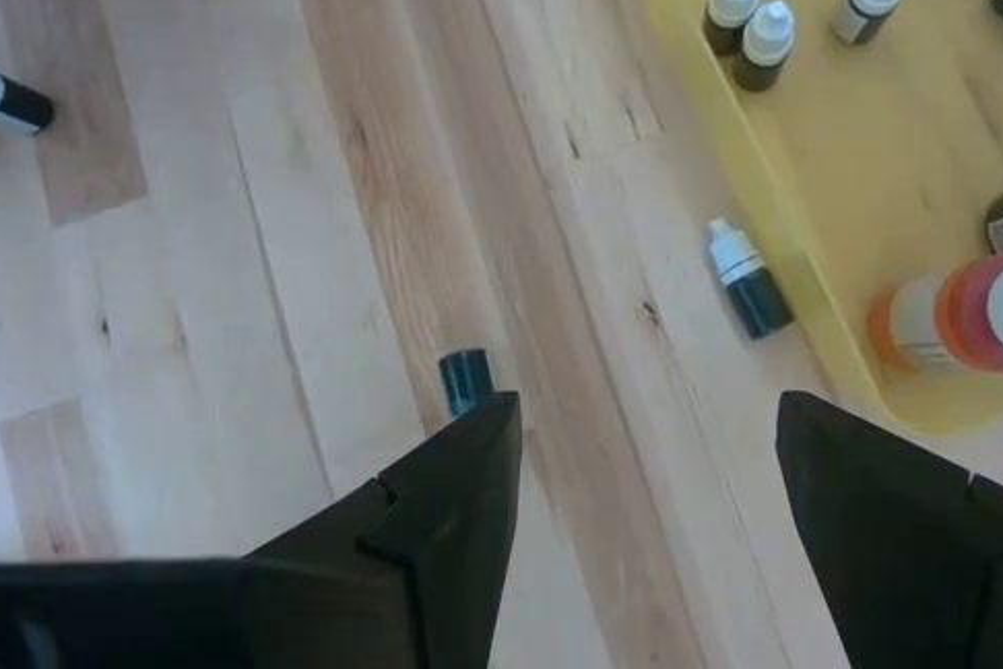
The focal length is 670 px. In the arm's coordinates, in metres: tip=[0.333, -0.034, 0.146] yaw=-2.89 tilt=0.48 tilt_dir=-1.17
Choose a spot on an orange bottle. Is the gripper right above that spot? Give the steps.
Orange bottle: pixel (997, 314)
Going straight down, the gripper lands at: (643, 395)
Offset right in the image ≈ 0.094 m
Offset up in the image ≈ 0.022 m
Image right, in the arm's axes = (cos(yaw), sin(yaw)) = (cos(-2.89), sin(-2.89)) = (-0.969, -0.249)
Image up, in the arm's axes = (-sin(yaw), cos(yaw)) = (0.249, -0.969)
Move = offset right × image right + offset up × image up = 0.094 × (-0.969, -0.249) + 0.022 × (0.249, -0.969) = (-0.086, -0.045) m
Target = tip + move = (0.333, -0.034) + (-0.086, -0.045) = (0.247, -0.079) m
Length of the move = √((-0.086)² + (-0.045)²) = 0.097 m
Lined up (within 0.02 m)? 0.097 ≥ 0.02, so no
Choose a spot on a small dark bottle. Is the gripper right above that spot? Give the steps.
Small dark bottle: pixel (752, 281)
Going straight down, the gripper lands at: (643, 395)
Offset right in the image ≈ 0.041 m
Offset up in the image ≈ 0.042 m
Image right, in the arm's axes = (cos(yaw), sin(yaw)) = (cos(-2.89), sin(-2.89)) = (-0.969, -0.249)
Image up, in the arm's axes = (-sin(yaw), cos(yaw)) = (0.249, -0.969)
Move = offset right × image right + offset up × image up = 0.041 × (-0.969, -0.249) + 0.042 × (0.249, -0.969) = (-0.029, -0.051) m
Target = tip + move = (0.333, -0.034) + (-0.029, -0.051) = (0.304, -0.085) m
Length of the move = √((-0.029)² + (-0.051)²) = 0.059 m
Lined up (within 0.02 m)? 0.059 ≥ 0.02, so no
